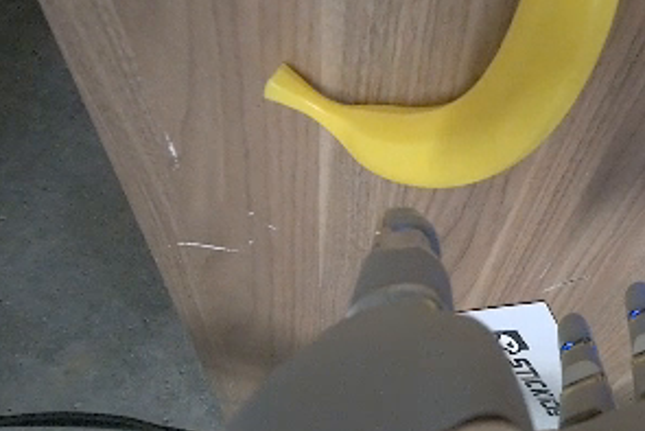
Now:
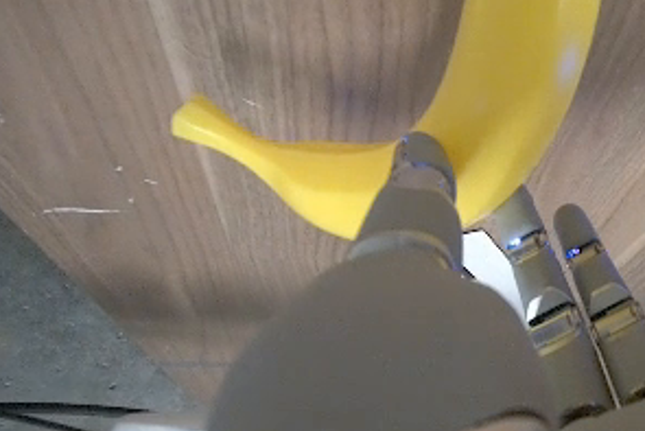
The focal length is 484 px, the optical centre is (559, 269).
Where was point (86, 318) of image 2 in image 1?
[157, 351]
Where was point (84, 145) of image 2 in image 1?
[231, 192]
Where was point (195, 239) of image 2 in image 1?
[291, 282]
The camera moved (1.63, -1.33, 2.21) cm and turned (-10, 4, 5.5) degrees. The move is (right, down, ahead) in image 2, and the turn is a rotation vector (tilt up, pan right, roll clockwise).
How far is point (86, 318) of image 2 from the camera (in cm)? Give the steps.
Same point in image 1: (157, 351)
Lens distortion: small
Corrected for the turn = (157, 351) rotated by (10, -4, -5.5) degrees = (112, 309)
Shift in x = 112 - 86 = 26 px
Pixels from centre = 112 - 559 = -447 px
Depth = (focal length * move right - pixels from centre * move ahead) / shift = (484 * 1.63 - (-447) * 2.21) / 26 = (788.92 - (-987.87)) / 26 = 1776.79 / 26 = 68.3 cm
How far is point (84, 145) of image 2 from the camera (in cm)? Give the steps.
Same point in image 1: (231, 192)
Lens distortion: small, but non-square pixels can throw off triangulation
Depth ~ 23.4 cm
